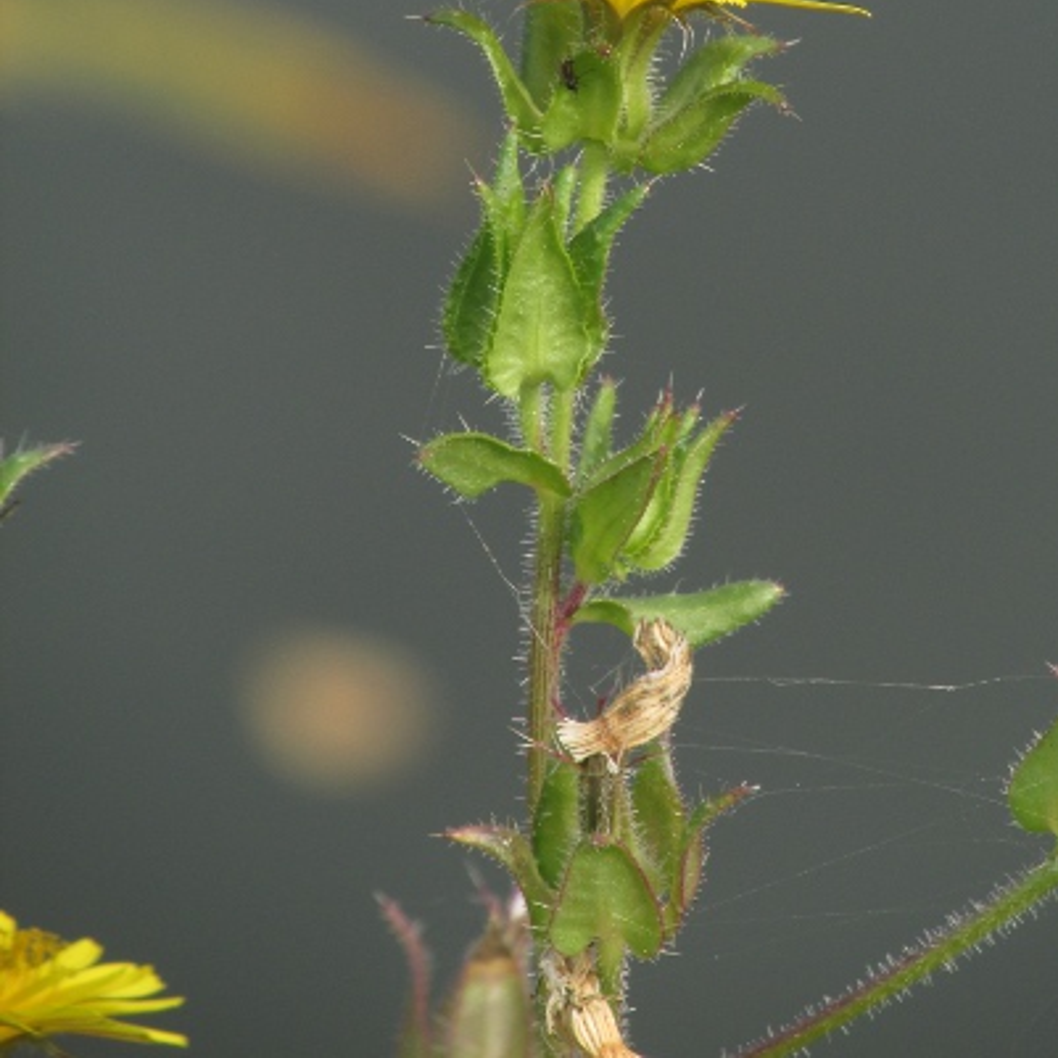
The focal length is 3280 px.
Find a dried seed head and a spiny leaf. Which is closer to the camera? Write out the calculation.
Dried seed head: pixel (637, 700), depth ≈ 19.3 cm
Spiny leaf: pixel (689, 610), depth ≈ 21.4 cm
Compare the depths: 19.3 < 21.4
Closer to the camera: dried seed head
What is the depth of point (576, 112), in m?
0.211
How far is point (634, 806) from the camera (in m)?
0.201
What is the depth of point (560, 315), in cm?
20.5
